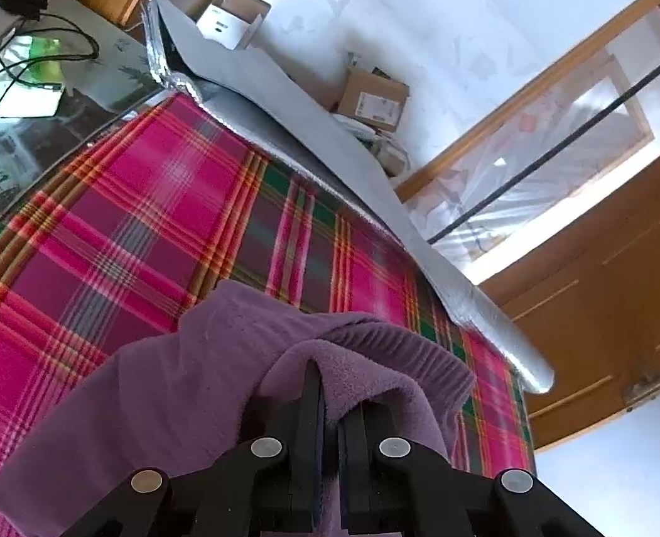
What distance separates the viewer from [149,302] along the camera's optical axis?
0.259m

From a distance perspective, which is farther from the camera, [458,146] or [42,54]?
[458,146]

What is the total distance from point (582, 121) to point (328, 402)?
1.853m

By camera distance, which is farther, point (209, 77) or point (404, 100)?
point (404, 100)

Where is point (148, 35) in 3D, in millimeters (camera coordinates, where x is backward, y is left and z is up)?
(-362, 215, 274)

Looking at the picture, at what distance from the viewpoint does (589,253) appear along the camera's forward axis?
147.6cm

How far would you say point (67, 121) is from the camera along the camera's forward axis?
0.420 meters

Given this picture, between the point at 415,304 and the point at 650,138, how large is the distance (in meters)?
1.824

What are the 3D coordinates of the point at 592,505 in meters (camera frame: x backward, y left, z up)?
(-0.986, -0.964, -0.876)

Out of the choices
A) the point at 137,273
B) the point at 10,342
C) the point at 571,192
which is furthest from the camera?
the point at 571,192

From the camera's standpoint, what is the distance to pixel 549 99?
1.358 metres

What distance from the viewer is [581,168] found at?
1544 mm

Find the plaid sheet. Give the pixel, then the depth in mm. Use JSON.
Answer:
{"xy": [99, 239], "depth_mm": 253}

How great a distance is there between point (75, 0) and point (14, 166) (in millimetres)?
521

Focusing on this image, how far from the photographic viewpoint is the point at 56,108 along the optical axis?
0.403m

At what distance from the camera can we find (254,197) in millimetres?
415

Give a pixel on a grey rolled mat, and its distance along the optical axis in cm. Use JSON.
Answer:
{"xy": [351, 188], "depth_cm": 50.3}

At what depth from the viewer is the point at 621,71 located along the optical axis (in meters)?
1.182

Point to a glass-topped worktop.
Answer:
[23, 150]

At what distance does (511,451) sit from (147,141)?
0.640 meters
